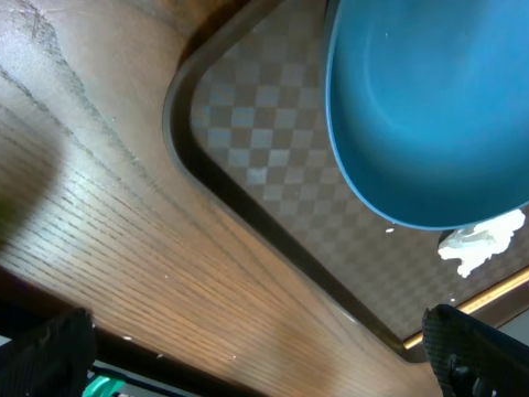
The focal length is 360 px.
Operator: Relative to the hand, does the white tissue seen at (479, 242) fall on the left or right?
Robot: right
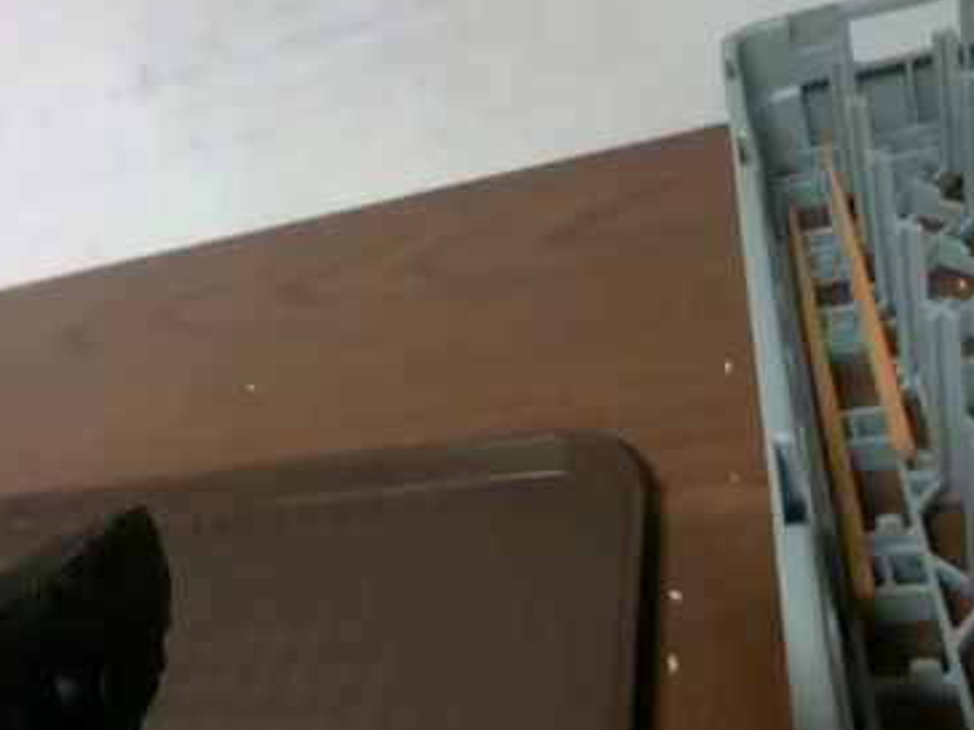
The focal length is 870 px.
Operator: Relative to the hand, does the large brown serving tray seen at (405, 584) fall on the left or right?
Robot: left
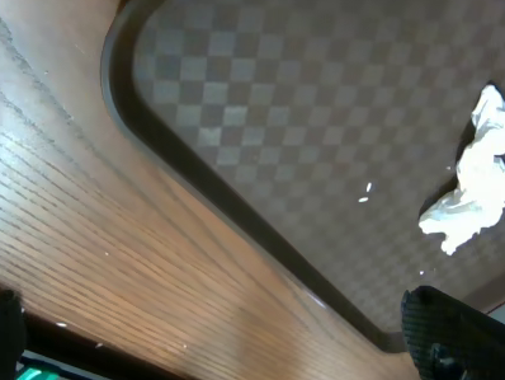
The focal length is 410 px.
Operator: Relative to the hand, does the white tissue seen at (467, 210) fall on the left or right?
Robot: right
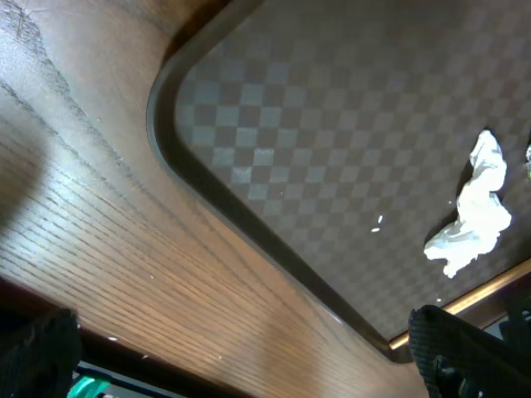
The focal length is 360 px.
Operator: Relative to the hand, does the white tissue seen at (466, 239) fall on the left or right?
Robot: right
